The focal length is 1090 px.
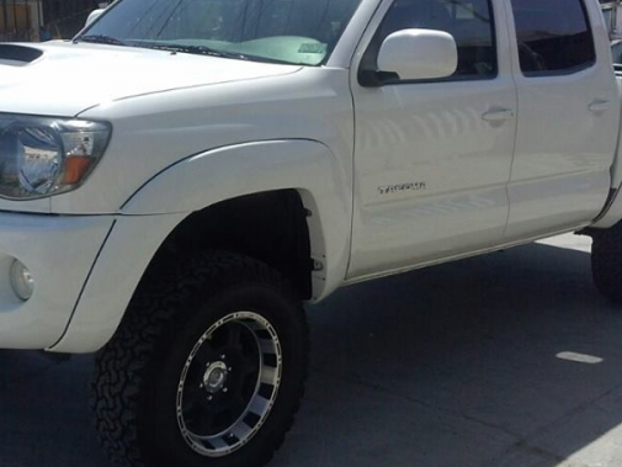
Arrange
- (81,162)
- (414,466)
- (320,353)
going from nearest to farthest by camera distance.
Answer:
(81,162), (414,466), (320,353)

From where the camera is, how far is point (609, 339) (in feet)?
19.9

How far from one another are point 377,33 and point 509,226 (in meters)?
1.27

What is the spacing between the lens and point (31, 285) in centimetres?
342

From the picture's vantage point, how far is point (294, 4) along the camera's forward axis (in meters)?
4.67

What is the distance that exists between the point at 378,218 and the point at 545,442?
1.20 meters

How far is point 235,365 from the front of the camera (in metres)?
4.04

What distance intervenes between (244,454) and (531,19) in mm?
2742

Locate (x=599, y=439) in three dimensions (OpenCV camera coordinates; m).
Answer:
(1.22, 0.88, 4.74)

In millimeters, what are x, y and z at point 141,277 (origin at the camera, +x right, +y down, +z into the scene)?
(-565, 148, 3595)

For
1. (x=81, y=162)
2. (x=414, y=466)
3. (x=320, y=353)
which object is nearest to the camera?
(x=81, y=162)

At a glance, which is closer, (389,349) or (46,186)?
(46,186)

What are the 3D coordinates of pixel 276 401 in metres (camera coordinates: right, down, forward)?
(-0.13, 0.63, 4.11)

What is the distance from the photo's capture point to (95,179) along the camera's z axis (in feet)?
11.2

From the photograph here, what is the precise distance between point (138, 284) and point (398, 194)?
1307mm

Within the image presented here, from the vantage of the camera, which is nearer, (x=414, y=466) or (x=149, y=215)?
(x=149, y=215)

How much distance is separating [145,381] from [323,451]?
3.69 feet

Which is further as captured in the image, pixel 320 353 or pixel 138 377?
pixel 320 353

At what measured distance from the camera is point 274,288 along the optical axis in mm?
4001

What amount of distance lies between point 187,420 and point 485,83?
212 centimetres

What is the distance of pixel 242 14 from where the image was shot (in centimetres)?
473

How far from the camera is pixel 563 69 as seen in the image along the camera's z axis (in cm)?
563

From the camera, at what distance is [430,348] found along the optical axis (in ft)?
19.1
